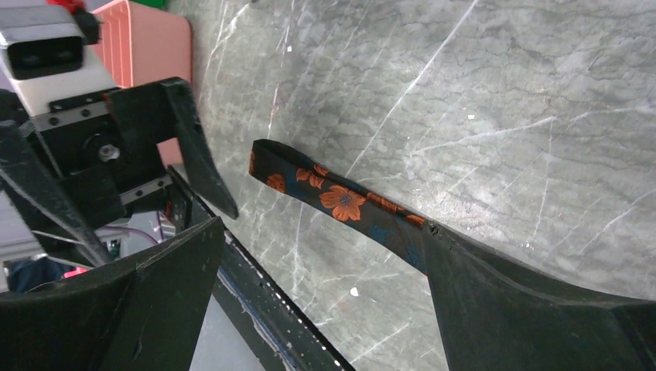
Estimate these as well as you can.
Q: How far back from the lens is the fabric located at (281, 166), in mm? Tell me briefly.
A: Close to 313 mm.
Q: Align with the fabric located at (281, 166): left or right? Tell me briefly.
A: That's left.
